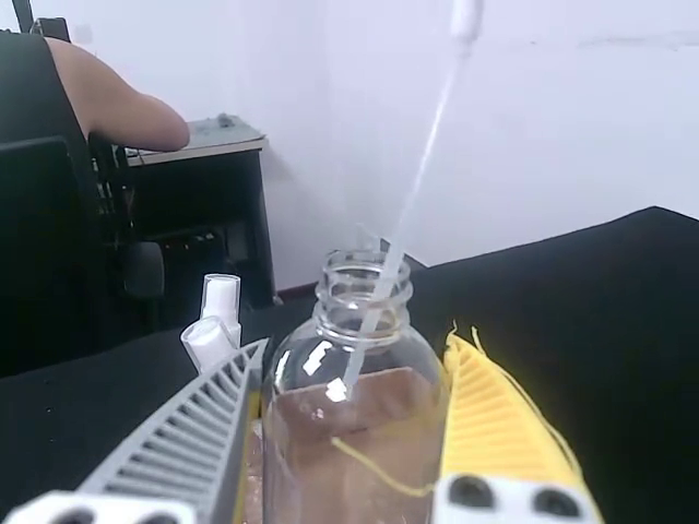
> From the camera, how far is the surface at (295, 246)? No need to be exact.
1.78 meters
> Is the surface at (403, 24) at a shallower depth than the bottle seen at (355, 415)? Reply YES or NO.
NO
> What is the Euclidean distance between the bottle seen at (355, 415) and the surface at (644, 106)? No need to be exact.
0.77 meters
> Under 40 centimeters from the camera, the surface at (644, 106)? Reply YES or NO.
NO
